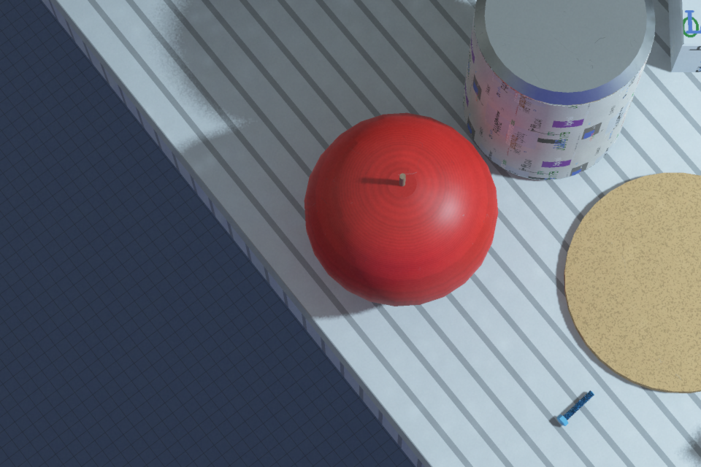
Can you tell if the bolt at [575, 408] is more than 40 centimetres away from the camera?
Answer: yes
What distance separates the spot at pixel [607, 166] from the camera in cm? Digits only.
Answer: 92.0
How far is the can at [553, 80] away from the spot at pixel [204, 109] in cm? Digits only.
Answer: 18.8
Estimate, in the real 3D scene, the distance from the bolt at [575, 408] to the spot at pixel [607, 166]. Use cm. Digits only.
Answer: 11.4
